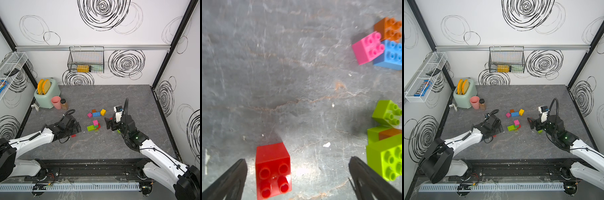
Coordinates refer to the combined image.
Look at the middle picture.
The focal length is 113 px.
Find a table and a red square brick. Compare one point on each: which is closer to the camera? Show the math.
Table: pixel (224, 86), depth: about 12.3 cm
Red square brick: pixel (273, 170), depth: about 10.2 cm
Comparison: 10.2 < 12.3
Answer: red square brick
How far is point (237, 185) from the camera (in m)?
0.09
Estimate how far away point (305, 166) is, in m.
0.15
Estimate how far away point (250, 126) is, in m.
0.13
